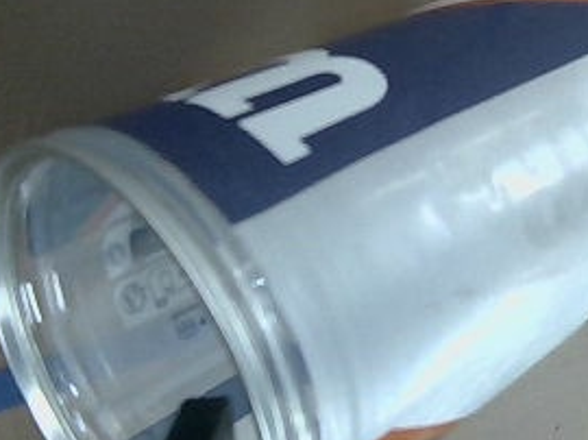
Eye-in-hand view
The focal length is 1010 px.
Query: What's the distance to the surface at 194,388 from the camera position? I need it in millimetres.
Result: Around 196 mm
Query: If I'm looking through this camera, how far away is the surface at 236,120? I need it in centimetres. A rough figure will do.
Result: Around 16 cm
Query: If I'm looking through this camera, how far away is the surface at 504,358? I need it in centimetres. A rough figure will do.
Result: Around 18 cm
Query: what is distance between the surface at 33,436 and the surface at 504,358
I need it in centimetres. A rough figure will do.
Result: Around 9 cm
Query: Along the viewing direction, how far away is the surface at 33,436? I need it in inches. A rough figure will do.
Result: Around 8 in
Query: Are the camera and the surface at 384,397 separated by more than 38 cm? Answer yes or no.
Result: No
